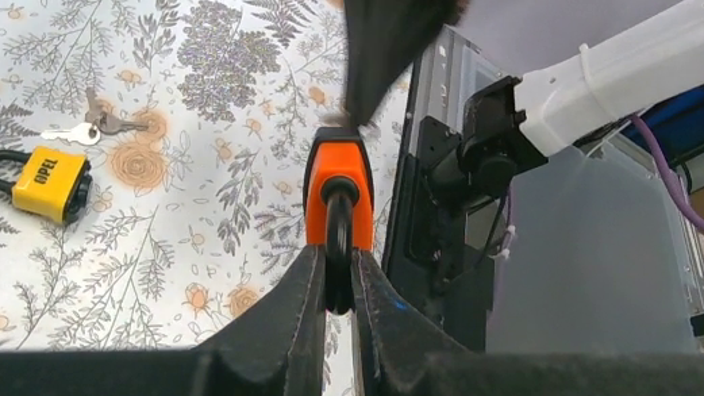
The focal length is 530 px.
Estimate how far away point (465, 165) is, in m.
0.516
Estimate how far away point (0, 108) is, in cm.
38.8
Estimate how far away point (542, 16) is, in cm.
72.3
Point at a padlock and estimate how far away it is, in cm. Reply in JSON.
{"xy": [52, 185], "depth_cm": 35.3}
